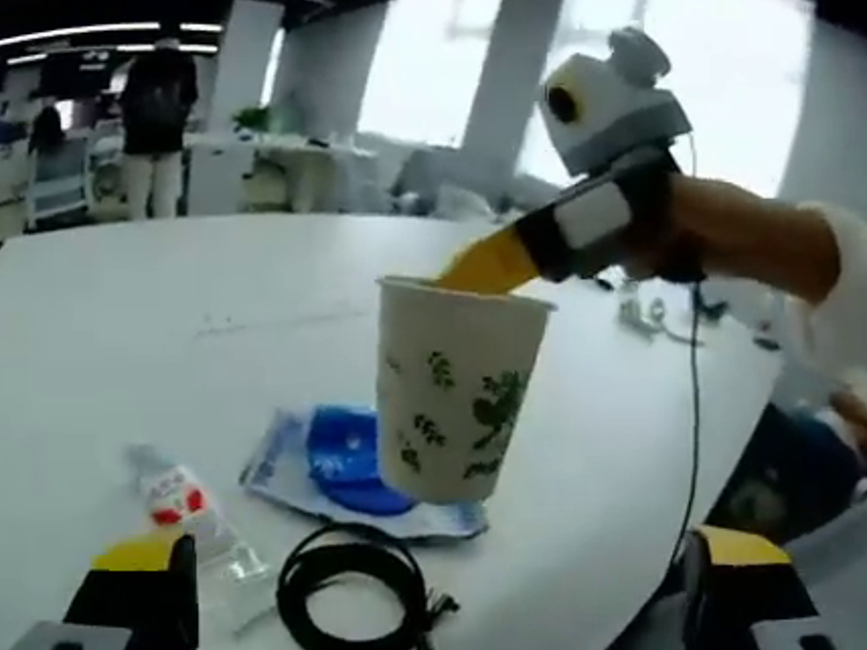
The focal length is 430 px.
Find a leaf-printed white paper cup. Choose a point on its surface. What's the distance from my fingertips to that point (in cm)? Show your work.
Where the fingertips would meet: pixel (419, 523), depth ≈ 12.4 cm
Leaf-printed white paper cup: pixel (456, 387), depth ≈ 14.6 cm
Forward = object depth − fingertip depth = 14.6 − 12.4 = 2.2 cm
Right of the fingertips ≈ 1.3 cm
Down from the fingertips ≈ -4.0 cm
Straight-line distance = √(forward² + right² + down²) = √(2.2² + 1.3² + (-4.0)²) = 4.7 cm
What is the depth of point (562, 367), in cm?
69.8
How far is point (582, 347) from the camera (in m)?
0.793
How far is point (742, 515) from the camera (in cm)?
123.1
